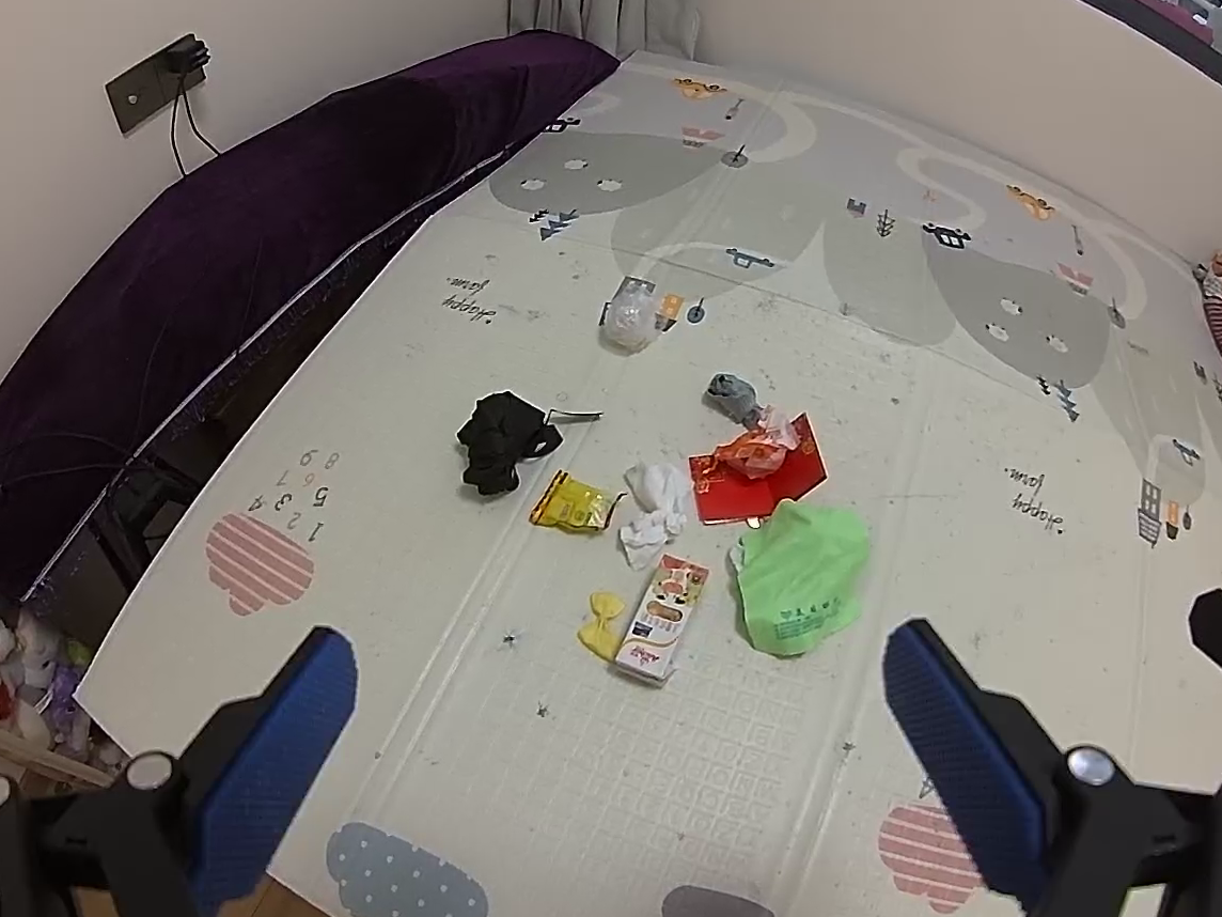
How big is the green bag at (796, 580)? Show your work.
Real span ≈ 15.3 cm
Endpoints: (788, 657), (805, 504)
Apparent span = √((805 - 788)² + (657 - 504)²) = 154 px
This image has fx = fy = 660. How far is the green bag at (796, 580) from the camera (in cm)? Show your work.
Distance = focal length × real span / apparent span = 660 × 15.3 / 154 = 65.6 cm
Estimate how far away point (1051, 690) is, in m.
0.579
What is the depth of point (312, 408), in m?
0.757
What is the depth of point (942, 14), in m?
1.096
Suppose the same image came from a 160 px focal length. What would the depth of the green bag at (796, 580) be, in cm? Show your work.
Distance = focal length × real span / apparent span = 160 × 15.3 / 154 = 15.9 cm
